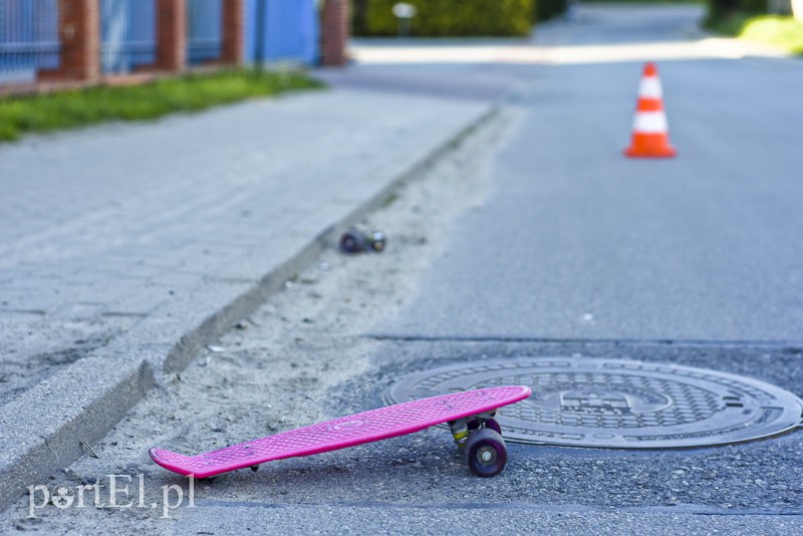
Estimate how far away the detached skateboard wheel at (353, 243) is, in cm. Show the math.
Edge pixels: (339, 242), (366, 242)
Actual span ≈ 15.6 cm
Span in pixels = 366 − 339 = 27 px
Focal length ≈ 1190 px
Distance from the camera = focal length × actual span ÷ span in pixels = 1190 × 15.6 ÷ 27 = 687.6 cm
